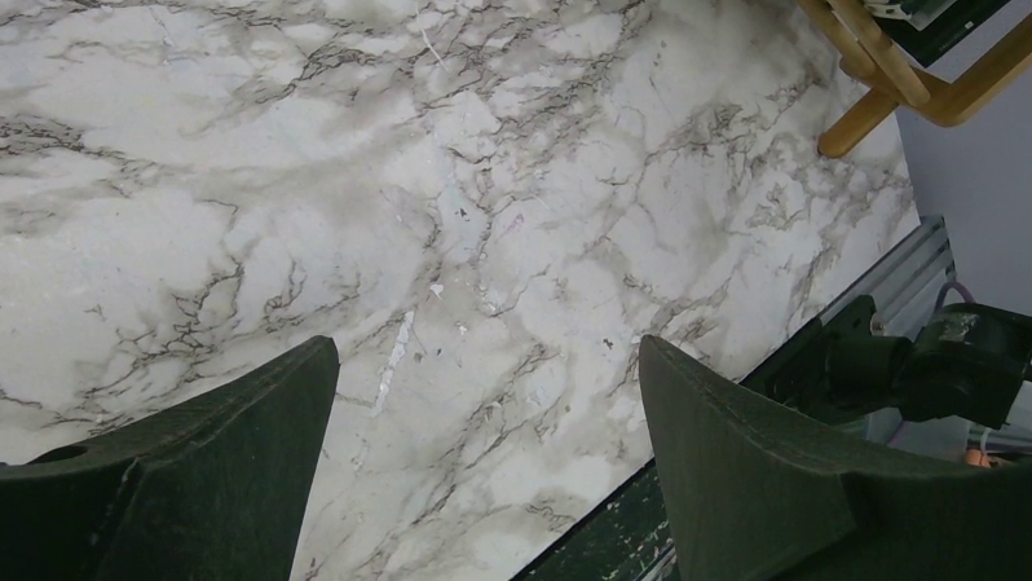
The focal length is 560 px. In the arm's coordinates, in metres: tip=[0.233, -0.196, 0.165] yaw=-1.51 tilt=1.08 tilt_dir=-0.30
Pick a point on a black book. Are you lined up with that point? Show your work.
Black book: at (925, 49)
Spot straight below the gripper: (327, 342)
Offset right in the image ≈ 0.396 m
Offset up in the image ≈ 0.212 m
Image right, in the arm's axes = (cos(yaw), sin(yaw)) = (cos(-1.51), sin(-1.51)) = (0.061, -0.998)
Image up, in the arm's axes = (-sin(yaw), cos(yaw)) = (0.998, 0.061)
Move = offset right × image right + offset up × image up = 0.396 × (0.061, -0.998) + 0.212 × (0.998, 0.061) = (0.236, -0.382) m
Goal = tip + move = (0.233, -0.196) + (0.236, -0.382) = (0.469, -0.578) m
Length of the move = √(0.236² + (-0.382)²) = 0.449 m
Lined up (within 0.02 m)? 0.449 ≥ 0.02, so no
